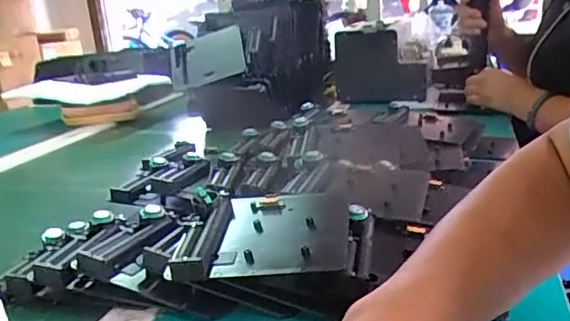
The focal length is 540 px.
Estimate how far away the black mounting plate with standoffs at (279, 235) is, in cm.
44.3
